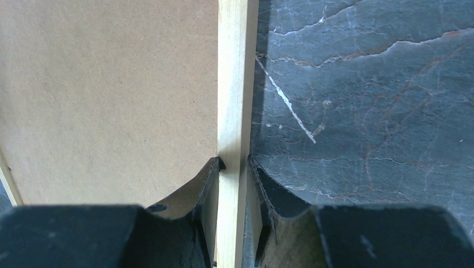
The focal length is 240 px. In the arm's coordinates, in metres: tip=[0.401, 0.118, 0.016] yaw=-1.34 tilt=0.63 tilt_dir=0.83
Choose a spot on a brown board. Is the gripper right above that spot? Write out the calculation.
Brown board: at (109, 61)
Going straight down, the gripper lands at: (236, 158)
Gap right in the image ≈ -0.102 m
Gap up in the image ≈ 0.056 m
Image right, in the arm's axes = (cos(yaw), sin(yaw)) = (cos(-1.34), sin(-1.34)) = (0.229, -0.973)
Image up, in the arm's axes = (-sin(yaw), cos(yaw)) = (0.973, 0.229)
Move = gap right * image right + gap up * image up = -0.102 * (0.229, -0.973) + 0.056 * (0.973, 0.229) = (0.031, 0.112) m
Target = tip + move = (0.401, 0.118) + (0.031, 0.112) = (0.432, 0.230) m
Length of the move = sqrt(0.031^2 + 0.112^2) = 0.116 m
Lined up (within 0.02 m)? 0.116 >= 0.02, so no
